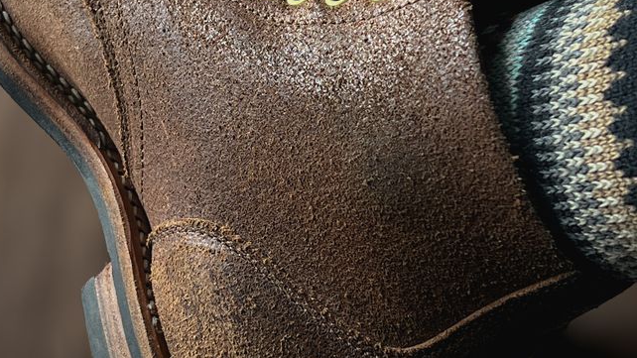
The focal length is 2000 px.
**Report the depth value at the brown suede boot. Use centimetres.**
72.0 cm

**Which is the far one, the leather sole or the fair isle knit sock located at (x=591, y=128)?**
the leather sole

